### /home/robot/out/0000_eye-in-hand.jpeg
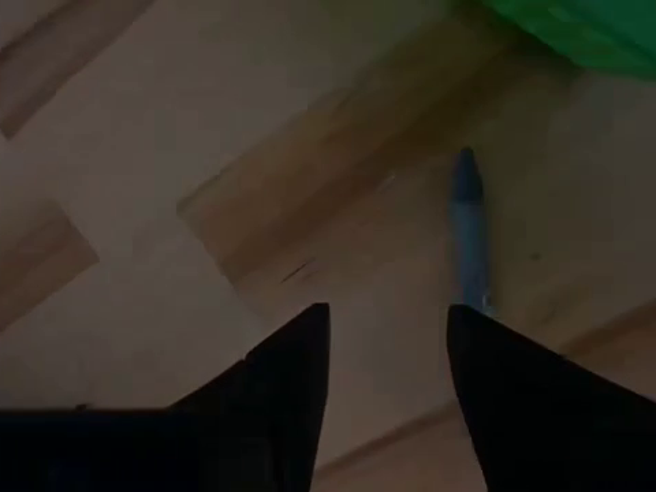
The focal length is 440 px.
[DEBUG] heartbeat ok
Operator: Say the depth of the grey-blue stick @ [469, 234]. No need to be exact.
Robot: approximately 115 mm
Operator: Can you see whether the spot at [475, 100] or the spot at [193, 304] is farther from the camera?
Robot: the spot at [193, 304]
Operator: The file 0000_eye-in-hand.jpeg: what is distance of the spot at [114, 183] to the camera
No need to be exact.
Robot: approximately 130 mm
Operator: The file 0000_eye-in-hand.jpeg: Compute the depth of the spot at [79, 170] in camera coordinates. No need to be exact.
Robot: approximately 130 mm
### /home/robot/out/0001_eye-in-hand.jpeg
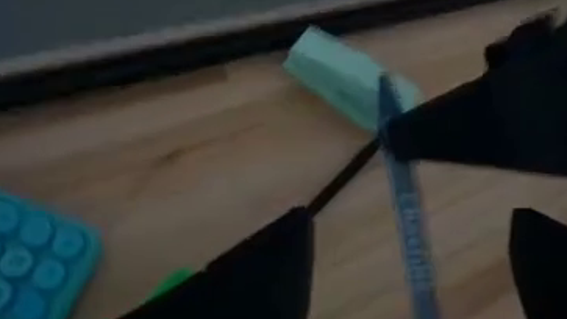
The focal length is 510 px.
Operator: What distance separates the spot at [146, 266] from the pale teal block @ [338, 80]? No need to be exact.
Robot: approximately 200 mm
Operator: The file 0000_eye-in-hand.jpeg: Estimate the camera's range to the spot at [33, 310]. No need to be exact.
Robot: approximately 145 mm
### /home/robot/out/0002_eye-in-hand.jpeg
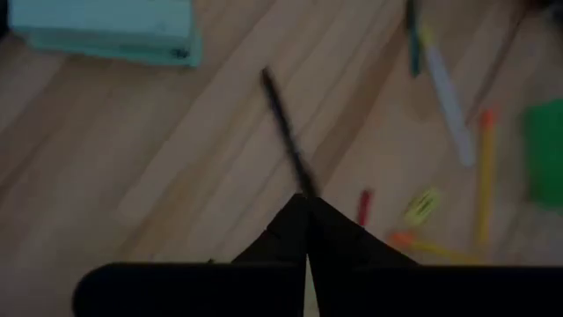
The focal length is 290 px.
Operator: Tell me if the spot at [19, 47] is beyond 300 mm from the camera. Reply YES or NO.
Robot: NO
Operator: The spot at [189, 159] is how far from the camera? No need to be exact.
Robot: approximately 239 mm
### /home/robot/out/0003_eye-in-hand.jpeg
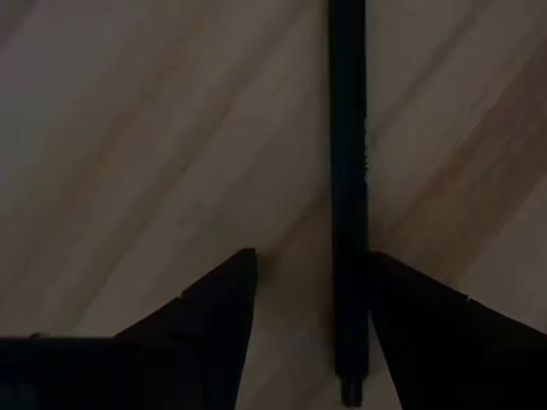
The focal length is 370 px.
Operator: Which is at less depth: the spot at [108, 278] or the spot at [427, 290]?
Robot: the spot at [427, 290]
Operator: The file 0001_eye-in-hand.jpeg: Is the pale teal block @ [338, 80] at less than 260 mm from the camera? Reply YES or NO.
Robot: NO
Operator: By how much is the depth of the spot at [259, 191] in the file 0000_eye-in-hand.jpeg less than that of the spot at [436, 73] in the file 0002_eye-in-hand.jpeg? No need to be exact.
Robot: 202 mm
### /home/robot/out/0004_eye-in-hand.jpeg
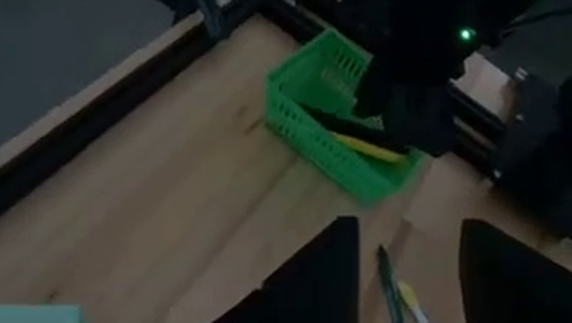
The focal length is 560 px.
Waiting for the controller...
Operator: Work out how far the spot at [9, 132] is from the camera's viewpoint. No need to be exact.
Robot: approximately 1388 mm
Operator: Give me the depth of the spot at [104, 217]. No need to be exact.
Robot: approximately 437 mm
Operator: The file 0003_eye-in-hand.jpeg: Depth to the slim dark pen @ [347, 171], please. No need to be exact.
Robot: approximately 101 mm
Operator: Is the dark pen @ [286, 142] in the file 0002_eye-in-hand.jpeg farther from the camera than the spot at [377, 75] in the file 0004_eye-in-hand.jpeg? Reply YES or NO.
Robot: NO
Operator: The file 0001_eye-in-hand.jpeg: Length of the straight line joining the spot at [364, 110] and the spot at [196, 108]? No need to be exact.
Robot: approximately 136 mm
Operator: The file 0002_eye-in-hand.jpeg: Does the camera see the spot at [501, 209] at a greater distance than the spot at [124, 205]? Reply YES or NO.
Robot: YES
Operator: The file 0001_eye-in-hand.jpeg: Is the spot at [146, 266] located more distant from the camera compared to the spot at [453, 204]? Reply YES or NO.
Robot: NO
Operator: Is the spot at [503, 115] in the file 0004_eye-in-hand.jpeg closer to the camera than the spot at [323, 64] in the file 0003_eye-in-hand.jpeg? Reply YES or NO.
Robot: NO
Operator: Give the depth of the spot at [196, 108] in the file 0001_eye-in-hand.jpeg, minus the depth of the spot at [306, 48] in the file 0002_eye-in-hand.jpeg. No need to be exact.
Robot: 140 mm
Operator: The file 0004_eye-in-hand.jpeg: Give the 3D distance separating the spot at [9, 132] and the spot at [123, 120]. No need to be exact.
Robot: approximately 1029 mm
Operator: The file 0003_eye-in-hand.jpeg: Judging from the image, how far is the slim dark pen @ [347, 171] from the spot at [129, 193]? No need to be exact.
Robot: approximately 59 mm
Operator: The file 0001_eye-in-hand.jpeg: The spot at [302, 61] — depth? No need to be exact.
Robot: approximately 425 mm
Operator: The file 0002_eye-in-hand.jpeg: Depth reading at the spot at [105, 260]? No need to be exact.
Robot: approximately 218 mm
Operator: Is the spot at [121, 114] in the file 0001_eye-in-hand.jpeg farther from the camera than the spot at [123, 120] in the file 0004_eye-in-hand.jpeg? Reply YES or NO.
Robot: NO
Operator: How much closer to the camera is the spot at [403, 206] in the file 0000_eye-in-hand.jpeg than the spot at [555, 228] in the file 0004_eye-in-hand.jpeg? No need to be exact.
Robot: 448 mm
